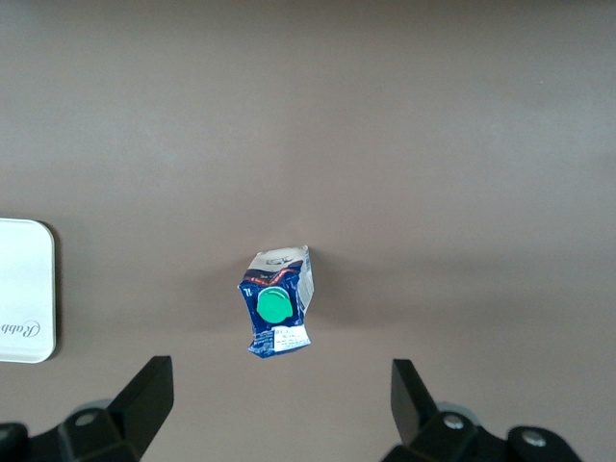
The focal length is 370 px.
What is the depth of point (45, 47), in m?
0.52
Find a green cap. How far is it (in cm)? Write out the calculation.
Pixel: (274, 308)
Endpoints: (274, 287), (274, 322)
Span in the image = 322 - 287 = 35 px
Physical span ≈ 3.4 cm
Depth = focal length · physical span / span in the image = 370 · 3.4 / 35 = 35.9 cm
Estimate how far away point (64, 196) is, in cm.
54.2
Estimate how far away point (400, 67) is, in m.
0.51
